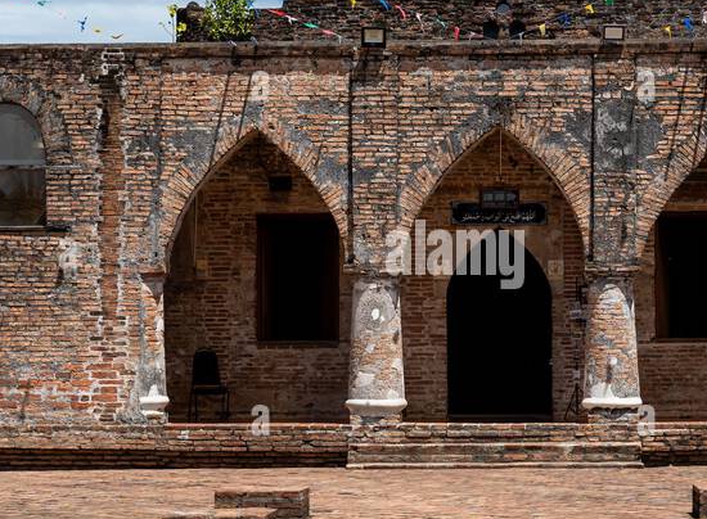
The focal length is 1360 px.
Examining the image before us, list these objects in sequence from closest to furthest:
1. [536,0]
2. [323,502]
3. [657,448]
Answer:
1. [323,502]
2. [657,448]
3. [536,0]

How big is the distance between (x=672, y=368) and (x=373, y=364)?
5340mm

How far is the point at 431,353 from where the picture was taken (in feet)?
68.9

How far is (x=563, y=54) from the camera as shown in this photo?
60.2 ft

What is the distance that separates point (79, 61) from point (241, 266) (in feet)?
14.5

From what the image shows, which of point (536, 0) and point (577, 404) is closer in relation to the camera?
point (577, 404)

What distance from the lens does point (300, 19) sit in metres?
25.6

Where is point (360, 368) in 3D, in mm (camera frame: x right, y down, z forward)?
(99, 1467, 18328)

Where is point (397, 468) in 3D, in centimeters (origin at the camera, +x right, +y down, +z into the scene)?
(57, 270, 1747)

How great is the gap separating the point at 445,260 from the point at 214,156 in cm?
427

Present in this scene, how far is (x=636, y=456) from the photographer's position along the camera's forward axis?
56.9 feet

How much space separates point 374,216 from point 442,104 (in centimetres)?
177

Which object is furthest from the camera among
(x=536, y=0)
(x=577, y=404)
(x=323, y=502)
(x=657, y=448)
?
(x=536, y=0)

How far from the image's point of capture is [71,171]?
61.9ft

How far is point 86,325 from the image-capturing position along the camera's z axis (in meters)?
18.7

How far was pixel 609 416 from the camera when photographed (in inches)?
699

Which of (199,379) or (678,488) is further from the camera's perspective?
(199,379)

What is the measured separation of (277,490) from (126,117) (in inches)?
308

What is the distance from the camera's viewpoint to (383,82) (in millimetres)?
18524

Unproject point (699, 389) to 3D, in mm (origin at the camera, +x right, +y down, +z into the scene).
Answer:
(5379, 2022, 20715)

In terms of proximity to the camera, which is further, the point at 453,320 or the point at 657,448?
the point at 453,320

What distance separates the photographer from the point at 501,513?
12.8 m

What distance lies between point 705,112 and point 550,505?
7077 millimetres
